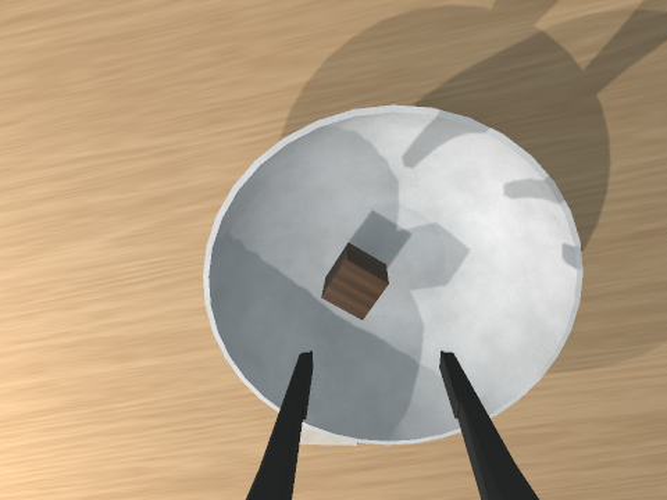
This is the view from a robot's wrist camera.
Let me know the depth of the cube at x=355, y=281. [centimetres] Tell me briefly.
24 cm from the camera.
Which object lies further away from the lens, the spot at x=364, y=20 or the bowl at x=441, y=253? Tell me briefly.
Farther: the bowl at x=441, y=253
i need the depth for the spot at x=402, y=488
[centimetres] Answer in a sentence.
The depth is 34 cm.
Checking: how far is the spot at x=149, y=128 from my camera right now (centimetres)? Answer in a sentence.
It's roughly 25 cm from the lens.
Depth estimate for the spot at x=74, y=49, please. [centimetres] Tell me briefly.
Around 23 cm.
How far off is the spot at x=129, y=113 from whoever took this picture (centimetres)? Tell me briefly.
About 24 cm.
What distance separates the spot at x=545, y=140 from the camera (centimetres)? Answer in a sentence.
I'd say 23 cm.
